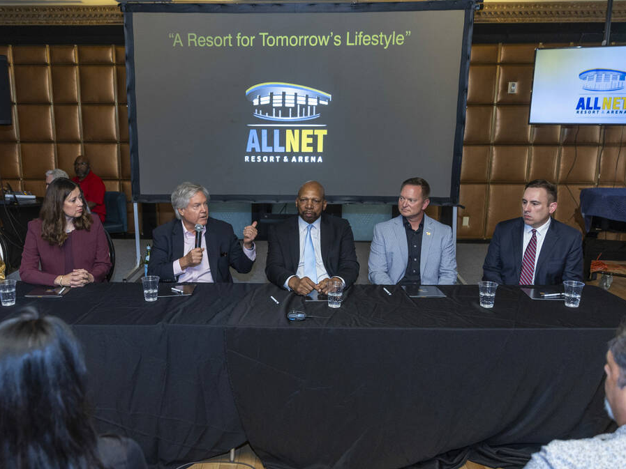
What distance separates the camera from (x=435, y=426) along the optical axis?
223 cm

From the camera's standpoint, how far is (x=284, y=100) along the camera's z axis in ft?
16.2

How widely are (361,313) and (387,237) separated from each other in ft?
3.60

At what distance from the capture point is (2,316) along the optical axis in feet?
6.99

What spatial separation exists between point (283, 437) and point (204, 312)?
65cm

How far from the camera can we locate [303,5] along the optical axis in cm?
474

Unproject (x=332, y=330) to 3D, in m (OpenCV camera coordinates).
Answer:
(0.08, 0.40, 2.11)

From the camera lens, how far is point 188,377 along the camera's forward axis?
84.3 inches

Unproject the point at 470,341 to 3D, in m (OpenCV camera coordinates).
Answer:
(0.65, 0.44, 2.12)

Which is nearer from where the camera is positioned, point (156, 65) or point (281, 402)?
point (281, 402)

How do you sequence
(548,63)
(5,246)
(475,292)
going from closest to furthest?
(475,292) < (5,246) < (548,63)

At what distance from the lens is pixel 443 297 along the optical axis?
250cm

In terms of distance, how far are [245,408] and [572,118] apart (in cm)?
543

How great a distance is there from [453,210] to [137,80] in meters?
3.49

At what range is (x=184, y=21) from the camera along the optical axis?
187 inches

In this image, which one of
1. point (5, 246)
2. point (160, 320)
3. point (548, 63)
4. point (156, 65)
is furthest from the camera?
point (548, 63)

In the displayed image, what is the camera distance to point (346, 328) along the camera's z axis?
2103 millimetres

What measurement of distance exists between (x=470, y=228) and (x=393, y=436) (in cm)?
511

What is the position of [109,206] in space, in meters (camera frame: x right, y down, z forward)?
(-2.57, -0.35, 6.35)

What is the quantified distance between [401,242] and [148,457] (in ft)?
6.25

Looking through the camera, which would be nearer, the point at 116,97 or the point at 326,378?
the point at 326,378

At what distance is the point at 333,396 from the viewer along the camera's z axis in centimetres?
217

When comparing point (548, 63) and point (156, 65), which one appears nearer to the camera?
point (156, 65)
